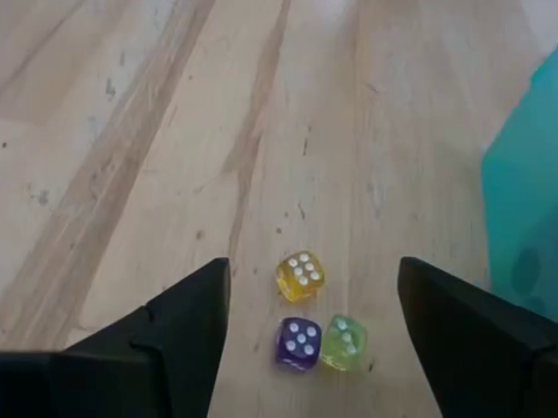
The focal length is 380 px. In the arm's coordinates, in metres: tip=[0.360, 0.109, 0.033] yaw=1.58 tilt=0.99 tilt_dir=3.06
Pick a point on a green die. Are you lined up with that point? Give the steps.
Green die: pixel (343, 337)
Where the gripper would land, going straight down: (295, 307)
Gap right in the image: about 0.016 m
Gap up in the image: about -0.010 m
Image right, in the arm's axes = (cos(yaw), sin(yaw)) = (cos(1.58), sin(1.58)) = (-0.009, 1.000)
Image up, in the arm's axes = (-sin(yaw), cos(yaw)) = (-1.000, -0.009)
Move = gap right * image right + gap up * image up = 0.016 * (-0.009, 1.000) + (-0.010) * (-1.000, -0.009) = (0.010, 0.016) m
New position = tip + move = (0.360, 0.109) + (0.010, 0.016) = (0.370, 0.125) m
Length of the move = sqrt(0.010^2 + 0.016^2) = 0.019 m
Lined up (within 0.02 m)? 0.019 < 0.02, so yes
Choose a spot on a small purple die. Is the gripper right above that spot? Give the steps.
Small purple die: pixel (300, 334)
Where the gripper would land, going straight down: (295, 307)
Gap right in the image: about 0.000 m
Gap up in the image: about -0.011 m
Image right, in the arm's axes = (cos(yaw), sin(yaw)) = (cos(1.58), sin(1.58)) = (-0.009, 1.000)
Image up, in the arm's axes = (-sin(yaw), cos(yaw)) = (-1.000, -0.009)
Move = gap right * image right + gap up * image up = 0.000 * (-0.009, 1.000) + (-0.011) * (-1.000, -0.009) = (0.011, 0.000) m
New position = tip + move = (0.360, 0.109) + (0.011, 0.000) = (0.371, 0.109) m
Length of the move = sqrt(0.011^2 + 0.000^2) = 0.011 m
Lined up (within 0.02 m)? 0.011 < 0.02, so yes
